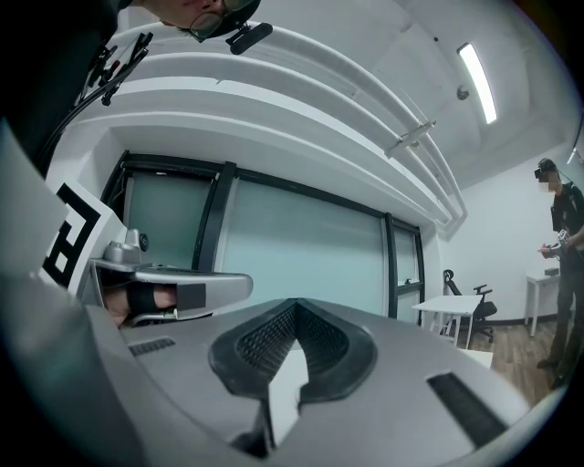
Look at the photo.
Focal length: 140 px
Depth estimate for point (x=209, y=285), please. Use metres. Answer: 0.085 metres
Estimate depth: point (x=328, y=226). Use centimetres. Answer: 107.0 centimetres
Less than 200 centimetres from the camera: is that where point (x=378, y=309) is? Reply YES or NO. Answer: YES
